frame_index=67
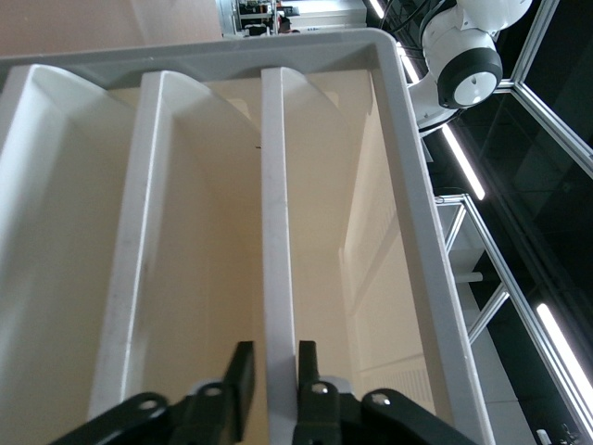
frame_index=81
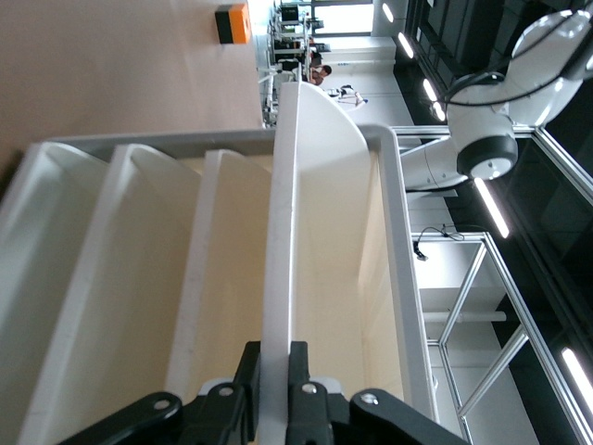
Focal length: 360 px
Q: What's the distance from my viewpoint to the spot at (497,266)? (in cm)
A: Around 172.5 cm.
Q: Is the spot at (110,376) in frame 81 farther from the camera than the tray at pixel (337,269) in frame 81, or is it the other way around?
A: The tray at pixel (337,269) in frame 81.
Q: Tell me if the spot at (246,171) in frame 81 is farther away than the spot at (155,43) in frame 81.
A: No.
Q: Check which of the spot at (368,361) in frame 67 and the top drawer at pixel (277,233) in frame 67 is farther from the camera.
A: The spot at (368,361) in frame 67.
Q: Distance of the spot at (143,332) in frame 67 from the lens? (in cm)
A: Around 15.5 cm.
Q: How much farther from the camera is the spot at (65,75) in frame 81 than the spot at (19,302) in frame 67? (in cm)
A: 15.2 cm.
